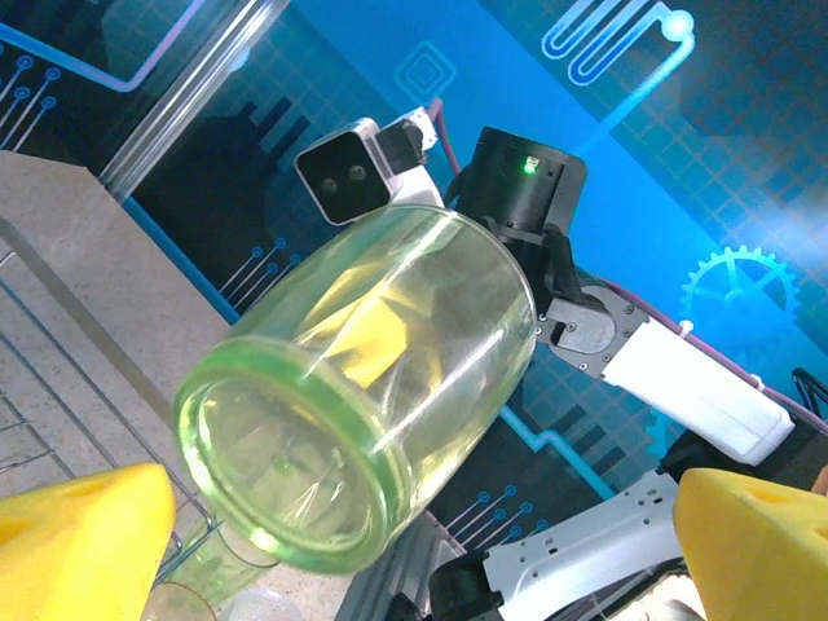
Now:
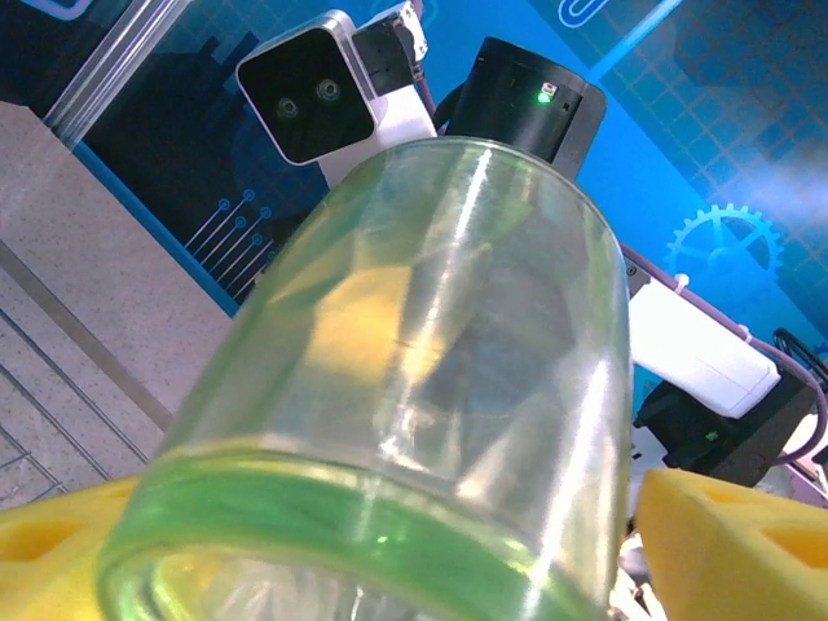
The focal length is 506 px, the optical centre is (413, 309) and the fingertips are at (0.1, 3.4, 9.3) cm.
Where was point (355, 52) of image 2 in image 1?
[377, 146]
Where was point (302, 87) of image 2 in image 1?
[339, 170]
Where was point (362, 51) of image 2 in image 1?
[382, 145]
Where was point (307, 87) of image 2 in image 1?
[343, 170]
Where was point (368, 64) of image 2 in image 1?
[386, 153]
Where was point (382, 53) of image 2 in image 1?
[396, 146]
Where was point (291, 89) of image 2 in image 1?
[332, 172]
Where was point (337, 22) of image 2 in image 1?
[364, 127]
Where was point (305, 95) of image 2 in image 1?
[342, 176]
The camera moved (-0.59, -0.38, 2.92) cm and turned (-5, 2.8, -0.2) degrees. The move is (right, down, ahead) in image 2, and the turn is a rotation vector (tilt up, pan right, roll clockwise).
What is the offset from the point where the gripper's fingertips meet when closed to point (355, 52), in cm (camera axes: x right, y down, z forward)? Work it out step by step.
In image 1: (377, 146)
Lens distortion: too large to triangulate
Depth by eye ≈ 17.4 cm
Right of the camera = (x - centre x) * depth / focal length = (355 - 413) * 17.4 / 506 = -2.0 cm
Down from the camera = (y - centre y) * depth / focal length = (52 - 309) * 17.4 / 506 = -8.8 cm
From the fingertips = (right, down, depth) - fingertips = (-2.0, -8.8, 17.4) - (0.1, 3.4, 9.3) = (-2.1, -12.2, 8.1) cm
If I closed now, would that point be between the fingertips? no
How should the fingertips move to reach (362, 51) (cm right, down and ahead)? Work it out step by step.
In image 1: (382, 145)
Lens distortion: too large to triangulate
Depth by eye ≈ 17.5 cm
Right of the camera = (x - centre x) * depth / focal length = (362 - 413) * 17.5 / 506 = -1.8 cm
Down from the camera = (y - centre y) * depth / focal length = (51 - 309) * 17.5 / 506 = -8.9 cm
From the fingertips = (right, down, depth) - fingertips = (-1.8, -8.9, 17.5) - (0.1, 3.4, 9.3) = (-1.9, -12.3, 8.2) cm
If I closed now, would that point be between the fingertips? no
